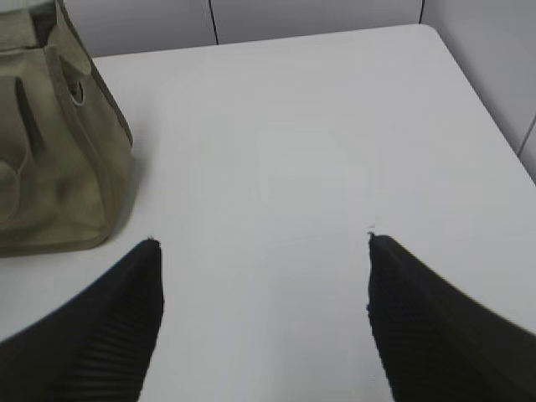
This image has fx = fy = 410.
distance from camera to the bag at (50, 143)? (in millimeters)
roughly 359 mm

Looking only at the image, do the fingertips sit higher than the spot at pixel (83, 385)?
yes

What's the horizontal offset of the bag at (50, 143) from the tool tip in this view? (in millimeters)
left by 182 mm

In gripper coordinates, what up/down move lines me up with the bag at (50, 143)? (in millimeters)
down by 42 mm

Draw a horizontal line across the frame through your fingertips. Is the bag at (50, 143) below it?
no

